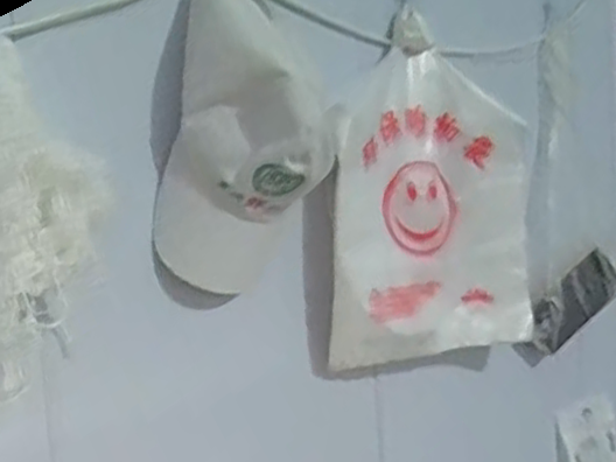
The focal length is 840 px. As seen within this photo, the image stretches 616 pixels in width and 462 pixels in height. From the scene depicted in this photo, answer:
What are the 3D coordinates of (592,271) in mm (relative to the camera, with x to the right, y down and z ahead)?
(411, 58, 1231)

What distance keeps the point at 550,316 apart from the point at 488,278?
13.4cm

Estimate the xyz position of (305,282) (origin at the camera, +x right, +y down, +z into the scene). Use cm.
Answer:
(-0.3, 5.8, 94.2)

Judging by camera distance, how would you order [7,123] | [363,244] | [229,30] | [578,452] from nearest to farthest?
[7,123], [229,30], [363,244], [578,452]

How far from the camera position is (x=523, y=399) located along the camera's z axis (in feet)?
3.937

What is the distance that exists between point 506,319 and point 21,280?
66.5 cm

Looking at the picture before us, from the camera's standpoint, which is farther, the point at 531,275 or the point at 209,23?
the point at 531,275

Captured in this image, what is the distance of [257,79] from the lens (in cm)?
77.2

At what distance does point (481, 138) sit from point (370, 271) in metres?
0.262

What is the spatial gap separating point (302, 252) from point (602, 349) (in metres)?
0.582

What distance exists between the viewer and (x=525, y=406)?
1204 mm

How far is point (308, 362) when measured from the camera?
96.9 centimetres

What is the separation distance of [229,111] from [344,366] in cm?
35.5

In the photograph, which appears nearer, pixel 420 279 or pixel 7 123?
pixel 7 123

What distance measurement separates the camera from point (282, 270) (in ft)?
3.056

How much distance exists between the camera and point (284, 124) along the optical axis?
2.515 ft

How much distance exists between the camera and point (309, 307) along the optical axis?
3.115 ft

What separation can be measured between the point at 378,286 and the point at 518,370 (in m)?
0.333

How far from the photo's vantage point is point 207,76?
2.608 feet

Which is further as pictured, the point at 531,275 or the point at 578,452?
the point at 578,452

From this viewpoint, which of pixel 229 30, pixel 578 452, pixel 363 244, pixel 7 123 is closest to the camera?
pixel 7 123

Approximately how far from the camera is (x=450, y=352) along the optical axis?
1060 millimetres

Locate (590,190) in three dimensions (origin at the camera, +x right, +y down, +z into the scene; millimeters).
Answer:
(408, -58, 1227)
